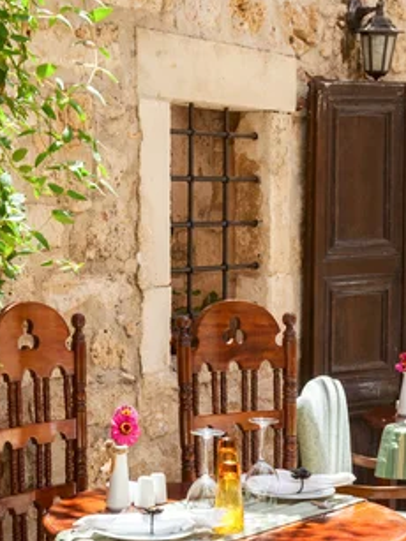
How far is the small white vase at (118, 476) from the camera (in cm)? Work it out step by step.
Opposite edges: (118, 445), (118, 511)
Real span ≈ 17.2 cm
Span in the image = 511 - 445 = 66 px
Focal length ≈ 1410 px
Depth = focal length * real span / span in the image = 1410 * 17.2 / 66 = 367.5 cm
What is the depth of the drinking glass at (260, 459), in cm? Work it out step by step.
Opposite edges: (260, 416), (254, 496)
Real span ≈ 21.6 cm
Span in the image = sqrt((260 - 254)^2 + (496 - 416)^2) = 80 px
Depth = focal length * real span / span in the image = 1410 * 21.6 / 80 = 380.7 cm
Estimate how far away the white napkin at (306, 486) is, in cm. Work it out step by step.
Opposite edges: (247, 478), (352, 483)
Real span ≈ 28.4 cm
Span in the image = sqrt((352 - 247)^2 + (483 - 478)^2) = 105 px
Depth = focal length * real span / span in the image = 1410 * 28.4 / 105 = 381.4 cm
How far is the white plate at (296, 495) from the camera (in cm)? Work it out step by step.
Opposite edges: (248, 495), (334, 494)
Real span ≈ 23.0 cm
Span in the image = sqrt((334 - 248)^2 + (495 - 494)^2) = 86 px
Depth = focal length * real span / span in the image = 1410 * 23.0 / 86 = 377.1 cm
